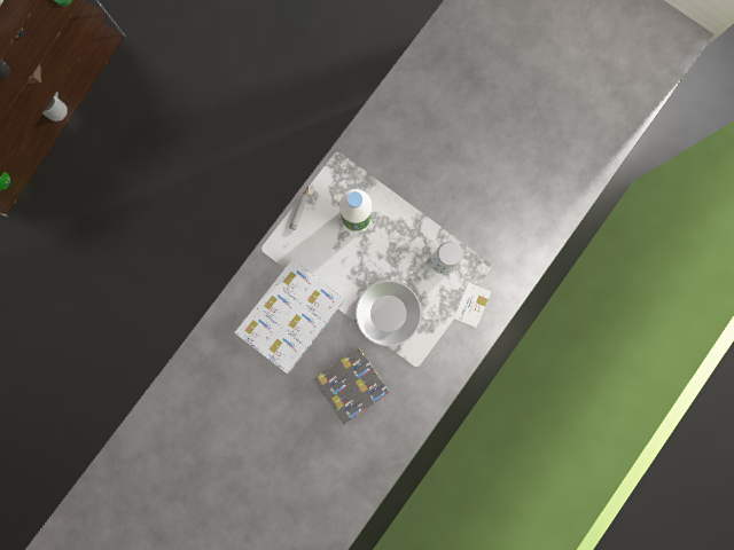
What is the depth value of the plate at (388, 313) (m)? Return JSON. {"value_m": 1.40}
I'm trying to tell which is farther from the camera, the can at (446, 257) or the point at (266, 221). Return JSON. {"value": "point at (266, 221)"}
For this image, determine the depth of the card at (473, 305). Give it in m. Return JSON. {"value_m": 1.41}
Give an estimate of the distance between the can at (446, 257) and the point at (255, 55). Give it in m. Return JSON. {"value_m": 1.50}
At what distance from the camera does the box at (290, 316) appear (m)? Return JSON. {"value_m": 1.35}
